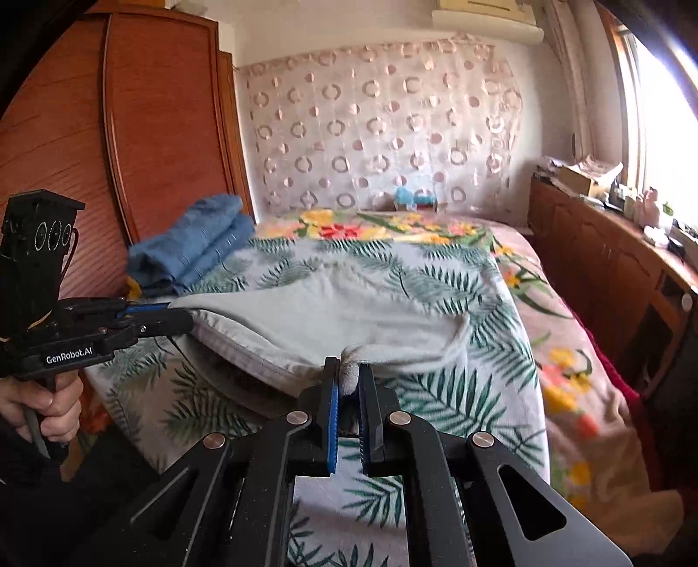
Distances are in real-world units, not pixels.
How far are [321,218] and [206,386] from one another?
130.1 cm

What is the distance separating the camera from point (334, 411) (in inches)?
3.24

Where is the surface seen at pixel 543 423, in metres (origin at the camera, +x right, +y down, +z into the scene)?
(0.174, 0.111, 0.177)

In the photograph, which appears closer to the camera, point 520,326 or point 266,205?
point 520,326

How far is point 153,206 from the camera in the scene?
32.74 inches

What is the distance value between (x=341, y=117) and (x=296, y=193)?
76.1 cm

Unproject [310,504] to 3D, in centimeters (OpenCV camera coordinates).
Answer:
(-2.7, 14.7, 15.2)

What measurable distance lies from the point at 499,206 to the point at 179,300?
2176 millimetres

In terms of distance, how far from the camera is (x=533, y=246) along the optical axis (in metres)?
1.653

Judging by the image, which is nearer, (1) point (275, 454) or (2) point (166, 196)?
(1) point (275, 454)

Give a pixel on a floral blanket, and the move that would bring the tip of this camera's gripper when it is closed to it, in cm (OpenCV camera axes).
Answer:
(371, 227), offset (11.3, -39.0, 118.2)

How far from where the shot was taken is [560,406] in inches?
15.93

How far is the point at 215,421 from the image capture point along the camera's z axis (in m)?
0.214

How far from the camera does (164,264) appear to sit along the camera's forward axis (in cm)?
39.5

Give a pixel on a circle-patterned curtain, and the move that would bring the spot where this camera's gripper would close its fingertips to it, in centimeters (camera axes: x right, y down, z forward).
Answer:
(384,127), offset (26.7, -130.8, 158.3)

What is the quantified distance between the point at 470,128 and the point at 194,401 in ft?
6.966

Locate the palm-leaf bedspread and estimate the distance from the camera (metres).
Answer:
[441,406], 0.214 metres

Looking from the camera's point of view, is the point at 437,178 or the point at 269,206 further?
the point at 269,206

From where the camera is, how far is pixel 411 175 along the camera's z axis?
6.178 ft

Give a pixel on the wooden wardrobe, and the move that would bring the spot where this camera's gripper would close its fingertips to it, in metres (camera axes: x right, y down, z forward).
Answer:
(144,127), offset (-0.797, -0.709, 0.542)

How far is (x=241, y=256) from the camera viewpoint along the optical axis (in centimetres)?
52.9
